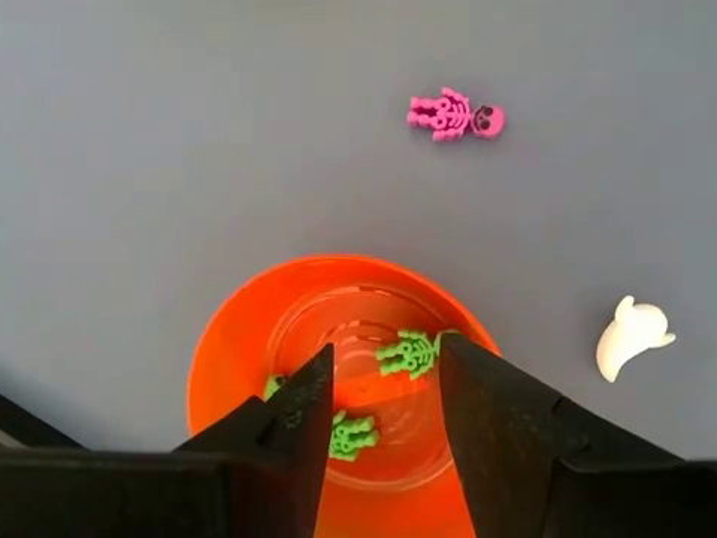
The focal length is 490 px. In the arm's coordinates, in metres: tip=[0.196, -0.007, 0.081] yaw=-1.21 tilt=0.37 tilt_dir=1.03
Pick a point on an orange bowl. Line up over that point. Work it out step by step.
Orange bowl: pixel (341, 299)
Spot straight below the gripper: (406, 309)
Error right in the picture ≈ -0.026 m
Error up in the picture ≈ 0.004 m
Picture right, in the arm's axes = (cos(yaw), sin(yaw)) = (cos(-1.21), sin(-1.21)) = (0.353, -0.936)
Picture up, in the arm's axes = (-sin(yaw), cos(yaw)) = (0.936, 0.353)
Move = error right * picture right + error up * picture up = -0.026 * (0.353, -0.936) + 0.004 * (0.936, 0.353) = (-0.005, 0.026) m
Goal = tip + move = (0.196, -0.007) + (-0.005, 0.026) = (0.191, 0.019) m
Distance to move = sqrt((-0.005)^2 + 0.026^2) = 0.026 m
Lined up before moving (within 0.02 m)? 0.026 >= 0.02, so no
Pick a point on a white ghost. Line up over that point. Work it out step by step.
White ghost: pixel (635, 334)
Spot straight below the gripper: (406, 309)
Error right in the picture ≈ 0.081 m
Error up in the picture ≈ -0.006 m
Picture right, in the arm's axes = (cos(yaw), sin(yaw)) = (cos(-1.21), sin(-1.21)) = (0.353, -0.936)
Picture up, in the arm's axes = (-sin(yaw), cos(yaw)) = (0.936, 0.353)
Move = error right * picture right + error up * picture up = 0.081 * (0.353, -0.936) + (-0.006) * (0.936, 0.353) = (0.023, -0.078) m
Goal = tip + move = (0.196, -0.007) + (0.023, -0.078) = (0.219, -0.085) m
Distance to move = sqrt(0.023^2 + (-0.078)^2) = 0.081 m
Lined up before moving (within 0.02 m)? 0.081 >= 0.02, so no
